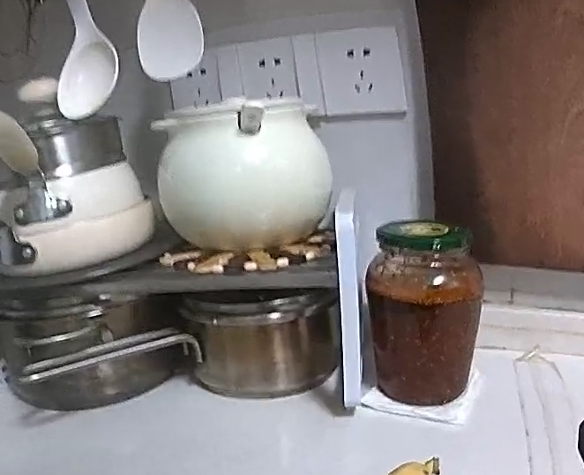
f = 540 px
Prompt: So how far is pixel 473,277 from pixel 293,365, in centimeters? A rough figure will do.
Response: Approximately 18 cm.

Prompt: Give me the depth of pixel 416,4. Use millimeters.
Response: 494 mm.

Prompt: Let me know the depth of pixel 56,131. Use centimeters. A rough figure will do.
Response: Estimated at 45 cm.

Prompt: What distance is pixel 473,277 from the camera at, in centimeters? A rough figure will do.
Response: Roughly 43 cm.

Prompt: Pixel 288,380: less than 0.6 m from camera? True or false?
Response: true

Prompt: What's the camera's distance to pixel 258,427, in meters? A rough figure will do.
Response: Estimated at 0.43 m.

